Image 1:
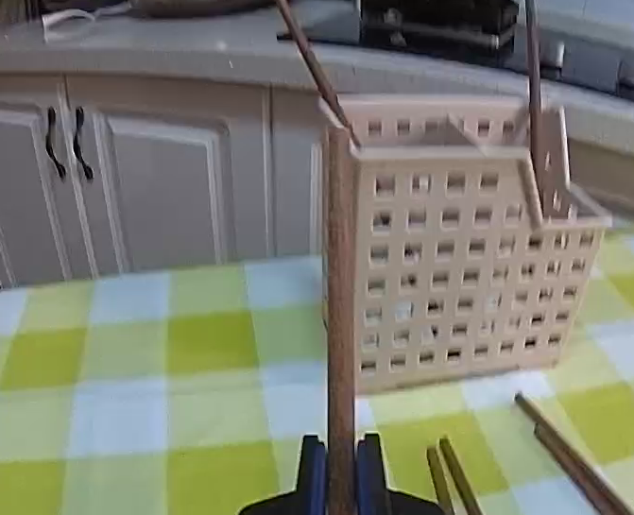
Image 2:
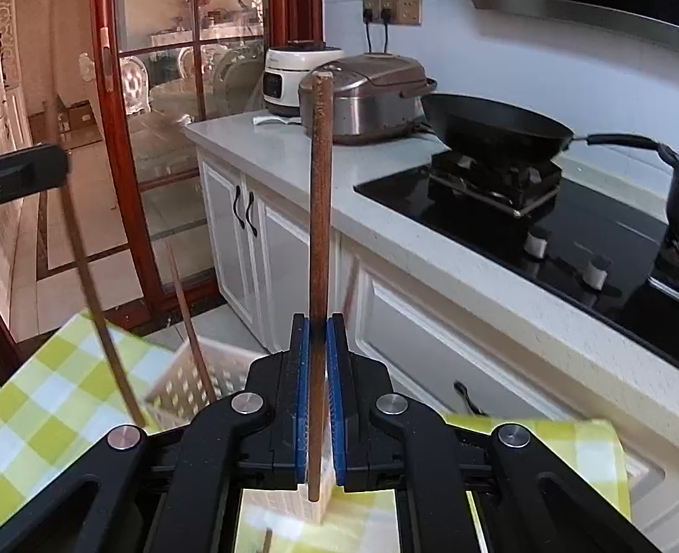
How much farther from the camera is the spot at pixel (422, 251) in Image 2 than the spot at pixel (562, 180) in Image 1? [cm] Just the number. 22.0
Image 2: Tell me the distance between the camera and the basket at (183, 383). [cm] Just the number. 30.5
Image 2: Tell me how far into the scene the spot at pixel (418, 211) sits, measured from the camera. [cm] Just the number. 63.4
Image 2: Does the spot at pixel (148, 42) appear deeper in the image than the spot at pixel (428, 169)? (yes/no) yes
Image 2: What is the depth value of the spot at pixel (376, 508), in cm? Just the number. 33.7
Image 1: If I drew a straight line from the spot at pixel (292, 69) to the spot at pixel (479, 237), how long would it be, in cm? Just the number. 45.1
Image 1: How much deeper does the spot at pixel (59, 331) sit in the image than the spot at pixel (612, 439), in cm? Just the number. 7.7
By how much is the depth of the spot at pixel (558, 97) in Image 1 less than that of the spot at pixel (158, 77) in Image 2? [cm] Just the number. 58.8
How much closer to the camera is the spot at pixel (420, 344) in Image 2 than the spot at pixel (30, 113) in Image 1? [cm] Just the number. 27.3
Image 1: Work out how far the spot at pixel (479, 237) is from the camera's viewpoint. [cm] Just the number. 27.5
